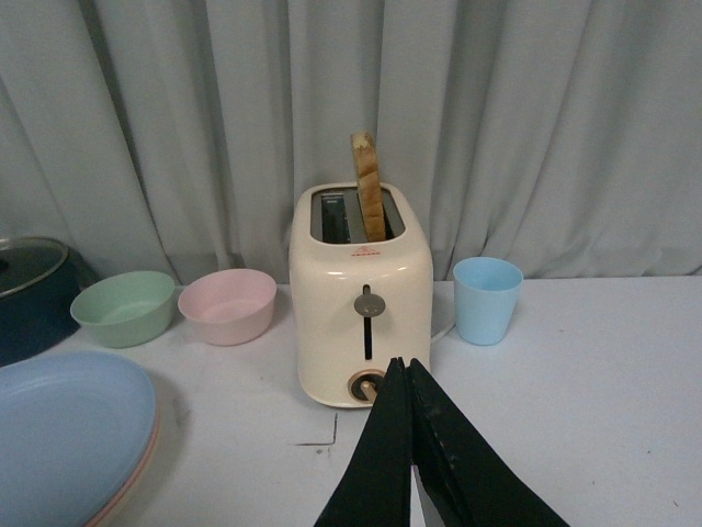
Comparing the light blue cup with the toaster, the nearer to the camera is the toaster.
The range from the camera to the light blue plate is 42.1 centimetres.
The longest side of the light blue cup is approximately 10.1 centimetres.
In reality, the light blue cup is 6.6 centimetres wide.
